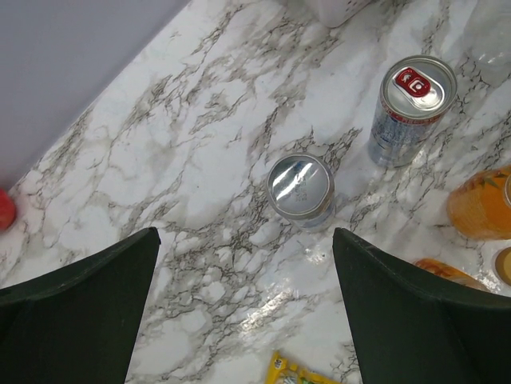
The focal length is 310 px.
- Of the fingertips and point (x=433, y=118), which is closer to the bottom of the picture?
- The fingertips are nearer the bottom of the picture than point (x=433, y=118).
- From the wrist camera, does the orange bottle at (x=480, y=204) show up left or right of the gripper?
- The answer is right.
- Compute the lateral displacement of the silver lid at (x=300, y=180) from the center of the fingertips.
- Probably 38 millimeters to the right.
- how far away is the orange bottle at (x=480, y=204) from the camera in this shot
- Somewhere near 254 millimeters.
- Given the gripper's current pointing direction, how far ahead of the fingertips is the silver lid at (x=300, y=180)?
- Around 77 millimeters forward.
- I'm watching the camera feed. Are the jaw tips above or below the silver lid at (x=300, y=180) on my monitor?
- The jaw tips appear below the silver lid at (x=300, y=180) in the camera image.
